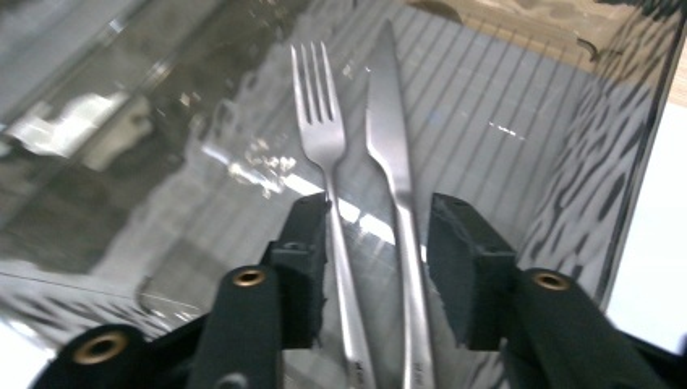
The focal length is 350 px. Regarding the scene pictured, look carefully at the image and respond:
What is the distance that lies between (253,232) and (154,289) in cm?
5.3

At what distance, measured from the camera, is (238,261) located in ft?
0.557

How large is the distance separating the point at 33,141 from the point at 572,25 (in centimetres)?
26.8

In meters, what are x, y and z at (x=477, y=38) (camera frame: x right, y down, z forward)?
(0.083, -0.096, 0.216)

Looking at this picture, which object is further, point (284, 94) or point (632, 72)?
point (284, 94)

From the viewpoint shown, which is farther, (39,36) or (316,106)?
(39,36)

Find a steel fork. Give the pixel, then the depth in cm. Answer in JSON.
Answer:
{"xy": [320, 122], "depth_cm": 19.6}

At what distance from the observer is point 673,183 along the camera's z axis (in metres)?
0.173

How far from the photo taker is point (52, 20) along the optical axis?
0.239 m

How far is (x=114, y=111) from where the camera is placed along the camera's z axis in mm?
143

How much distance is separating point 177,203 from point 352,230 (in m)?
0.092

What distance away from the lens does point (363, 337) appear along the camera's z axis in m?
0.151

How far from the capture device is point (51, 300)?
16.7 cm

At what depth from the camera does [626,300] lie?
0.508 feet

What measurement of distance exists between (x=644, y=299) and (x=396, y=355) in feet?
0.370

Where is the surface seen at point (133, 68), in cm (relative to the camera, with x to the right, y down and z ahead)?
(-8.5, -5.1, 14.2)

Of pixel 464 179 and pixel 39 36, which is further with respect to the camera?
pixel 39 36

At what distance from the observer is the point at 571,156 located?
164mm
